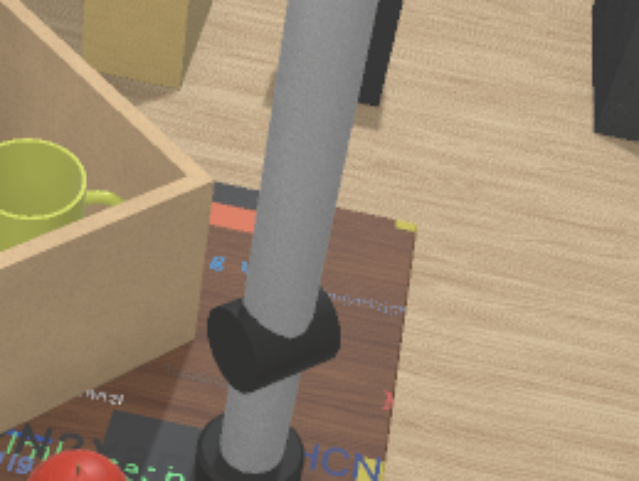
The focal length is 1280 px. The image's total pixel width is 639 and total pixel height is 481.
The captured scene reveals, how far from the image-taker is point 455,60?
2.624 metres

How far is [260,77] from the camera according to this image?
97.48 inches

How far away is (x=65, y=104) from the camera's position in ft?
3.448

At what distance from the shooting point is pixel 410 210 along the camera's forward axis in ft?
7.392

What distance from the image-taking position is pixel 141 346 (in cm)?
101.1

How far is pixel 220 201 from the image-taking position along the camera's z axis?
3.908ft

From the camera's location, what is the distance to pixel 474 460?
1.855 meters
